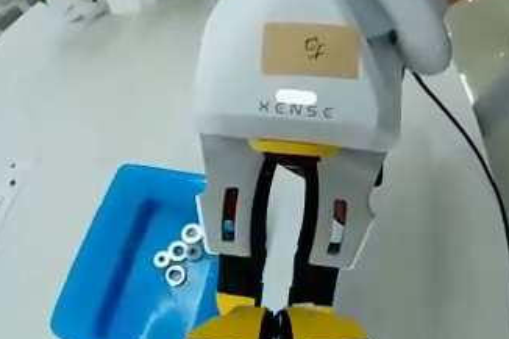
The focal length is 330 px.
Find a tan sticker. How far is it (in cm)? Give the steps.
Location: (300, 49)
Opposite edges: (263, 47), (358, 53)
Span in the image = √((358 − 263)² + (53 − 47)²) = 95 px
Actual span ≈ 2.5 cm
Depth = focal length × actual span / span in the image = 330 × 2.5 / 95 = 8.7 cm
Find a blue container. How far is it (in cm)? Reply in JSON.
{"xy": [119, 313], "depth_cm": 24.3}
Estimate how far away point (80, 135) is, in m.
0.389
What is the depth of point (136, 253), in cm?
28.0
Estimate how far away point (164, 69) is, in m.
0.463
